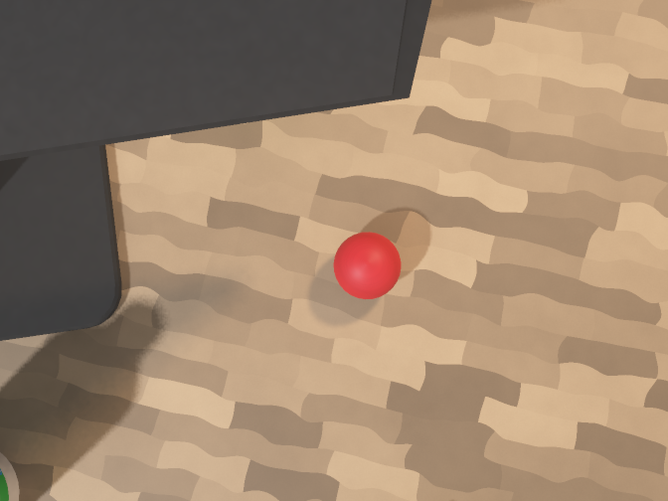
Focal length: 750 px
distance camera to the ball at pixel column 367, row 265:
45.3 cm
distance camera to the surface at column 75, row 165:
49.9 cm
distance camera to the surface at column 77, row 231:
49.5 cm
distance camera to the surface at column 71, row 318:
48.9 cm
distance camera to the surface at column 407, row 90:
34.7 cm
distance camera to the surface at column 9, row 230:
49.6 cm
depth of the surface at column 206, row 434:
49.0 cm
